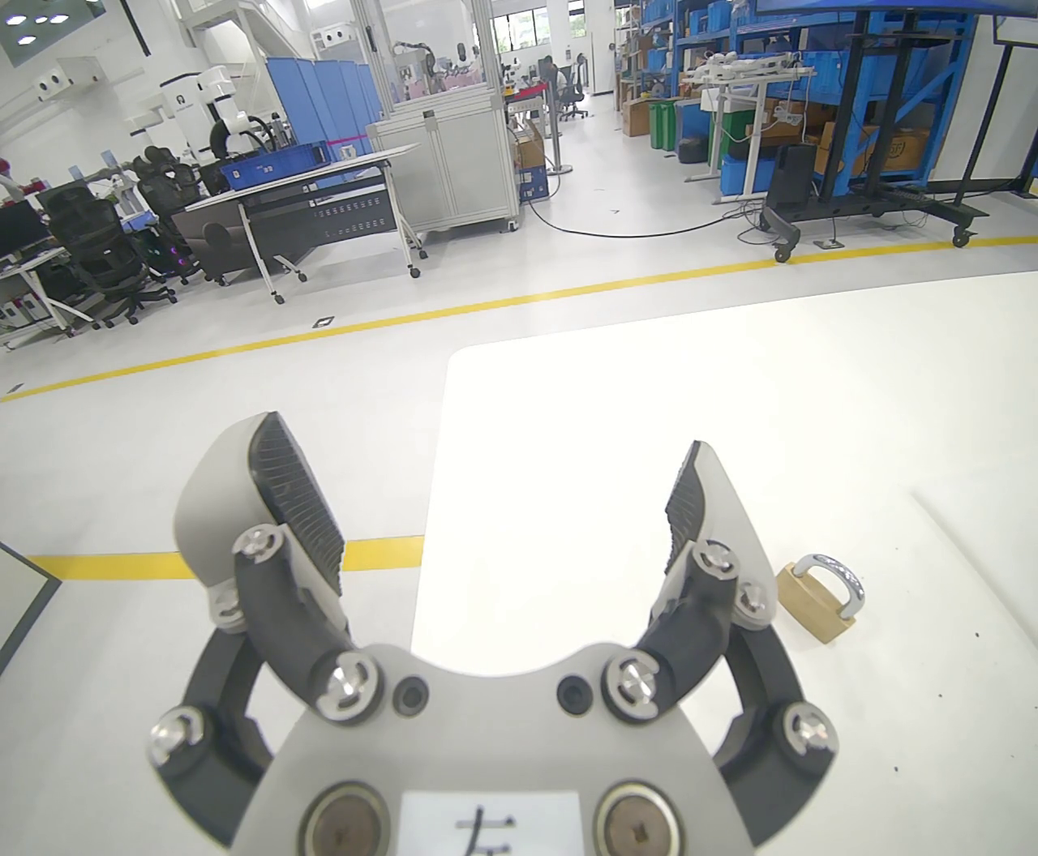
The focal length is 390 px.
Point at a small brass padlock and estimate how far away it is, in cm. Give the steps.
Pixel: (808, 601)
Edges: (791, 562), (852, 624)
Size in pixels = sqrt((852 - 791)^2 + (624 - 562)^2) = 87 px
True size ≈ 4.8 cm
Distance from the camera = focal length * true size / size in pixels = 390 * 4.8 / 87 = 21.5 cm
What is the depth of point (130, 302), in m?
3.301
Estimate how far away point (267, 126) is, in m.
2.803
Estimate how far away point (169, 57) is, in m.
4.231
